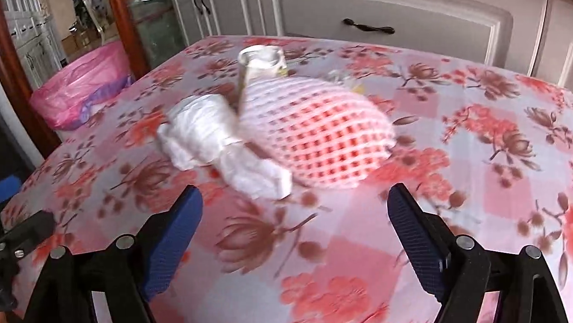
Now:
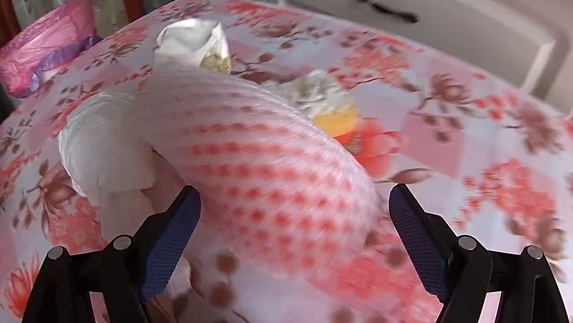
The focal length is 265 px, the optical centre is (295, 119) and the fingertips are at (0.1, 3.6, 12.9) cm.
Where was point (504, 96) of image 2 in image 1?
[465, 69]
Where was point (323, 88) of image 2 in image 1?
[340, 78]
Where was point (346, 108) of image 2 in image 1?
[357, 87]
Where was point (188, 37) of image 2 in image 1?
[264, 57]
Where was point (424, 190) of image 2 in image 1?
[415, 126]
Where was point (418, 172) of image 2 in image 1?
[409, 118]
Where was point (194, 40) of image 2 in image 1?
[268, 58]
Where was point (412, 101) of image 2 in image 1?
[398, 82]
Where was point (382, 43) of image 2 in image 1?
[370, 51]
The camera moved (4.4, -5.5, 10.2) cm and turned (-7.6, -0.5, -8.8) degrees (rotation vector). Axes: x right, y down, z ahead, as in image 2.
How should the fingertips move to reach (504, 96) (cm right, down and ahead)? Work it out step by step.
In image 1: (465, 69)
Lens distortion: large, but it has little effect on this depth
Corrected for the turn = (465, 69) rotated by (7.6, 0.5, 8.8) degrees = (482, 59)
Disparity in y = 59 - 96 = -37 px
Pixels from centre = 59 - 119 = -60 px
Depth = (focal length * move down - pixels from centre * move ahead) / disparity = (265 * (-5.5) - (-60) * 10.2) / (-37) = (-1457.5 - (-612)) / (-37) = -845.5 / (-37) = 22.9 cm
Right of the camera ≈ 23.5 cm
Down from the camera ≈ -2.6 cm
From the fingertips = (right, down, depth) - fingertips = (23.5, -2.6, 22.9) - (0.1, 3.6, 12.9) = (23.4, -6.2, 10.0) cm
Between the fingers? no
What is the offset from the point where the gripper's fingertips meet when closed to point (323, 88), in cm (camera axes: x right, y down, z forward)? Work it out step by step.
In image 1: (340, 78)
Lens distortion: small
Corrected for the turn = (340, 78) rotated by (7.6, 0.5, 8.8) degrees = (352, 49)
Disparity in y = 49 - 88 = -39 px
Pixels from centre = 49 - 119 = -70 px
Depth = (focal length * move down - pixels from centre * move ahead) / disparity = (265 * (-5.5) - (-70) * 10.2) / (-39) = (-1457.5 - (-714)) / (-39) = -743.5 / (-39) = 19.1 cm
Right of the camera = (x - centre x) * depth / focal length = (323 - 295) * 19.1 / 265 = 2.0 cm
Down from the camera = (y - centre y) * depth / focal length = (88 - 119) * 19.1 / 265 = -2.2 cm
From the fingertips = (right, down, depth) - fingertips = (2.0, -2.2, 19.1) - (0.1, 3.6, 12.9) = (1.9, -5.8, 6.2) cm
Between the fingers? no
